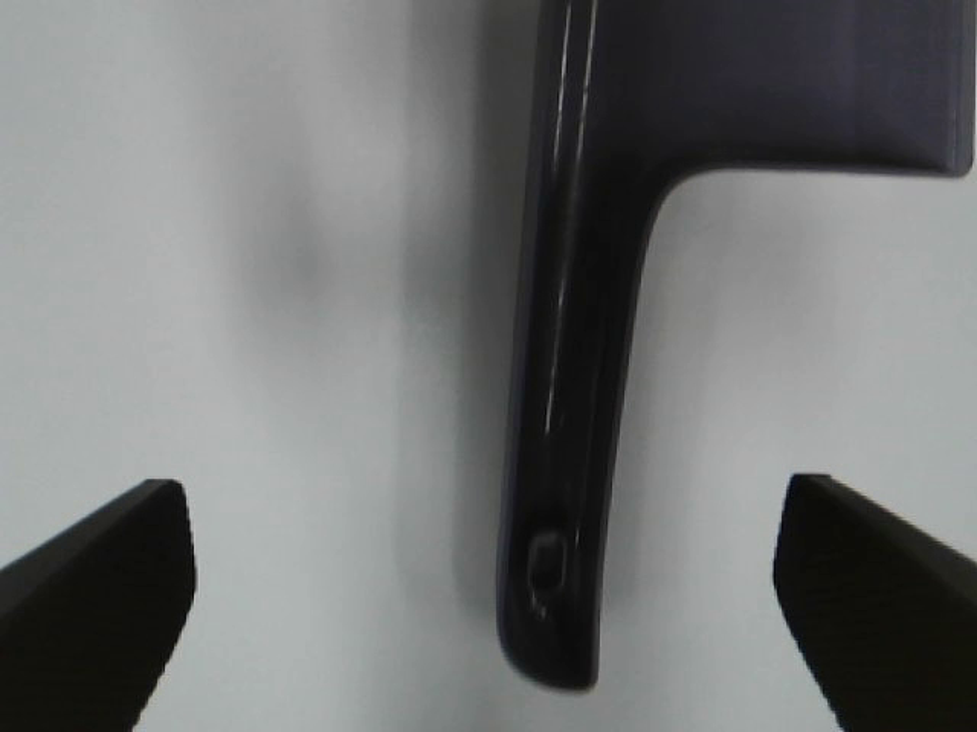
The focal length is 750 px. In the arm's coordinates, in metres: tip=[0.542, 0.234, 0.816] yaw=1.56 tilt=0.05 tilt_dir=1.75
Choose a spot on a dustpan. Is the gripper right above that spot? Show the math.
Dustpan: pixel (573, 459)
Going straight down, the gripper lands at: (464, 317)
Gap right in the picture ≈ 0.032 m
Gap up in the picture ≈ -0.040 m
Picture right, in the arm's axes = (cos(yaw), sin(yaw)) = (cos(1.56), sin(1.56)) = (0.011, 1.000)
Picture up, in the arm's axes = (-sin(yaw), cos(yaw)) = (-1.000, 0.011)
Move = gap right × picture right + gap up × picture up = 0.032 × (0.011, 1.000) + (-0.040) × (-1.000, 0.011) = (0.040, 0.032) m
Target = tip + move = (0.542, 0.234) + (0.040, 0.032) = (0.582, 0.266) m
Length of the move = √(0.040² + 0.032²) = 0.051 m
Lined up (within 0.02 m)? 0.051 ≥ 0.02, so no
